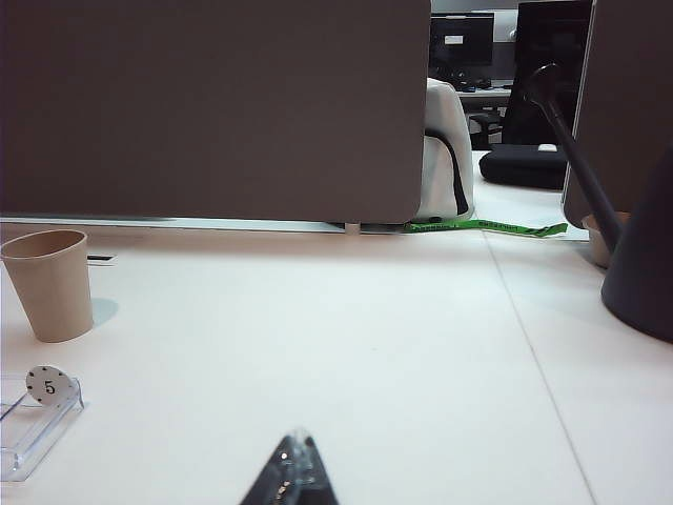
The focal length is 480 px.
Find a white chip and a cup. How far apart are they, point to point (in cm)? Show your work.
White chip: at (49, 386), depth ≈ 36.7 cm
Cup: at (45, 262), depth ≈ 42.6 cm
Difference across the image ≈ 10.1 cm
Depth difference = 42.6 − 36.7 = 5.9 cm
Distance = √(difference across the image² + depth difference²) = √(10.1² + 5.9²) = 11.7 cm
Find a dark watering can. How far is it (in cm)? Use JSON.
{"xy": [636, 291], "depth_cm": 46.4}
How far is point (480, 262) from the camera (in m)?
0.624
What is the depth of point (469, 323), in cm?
48.2
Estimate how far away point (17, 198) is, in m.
0.776
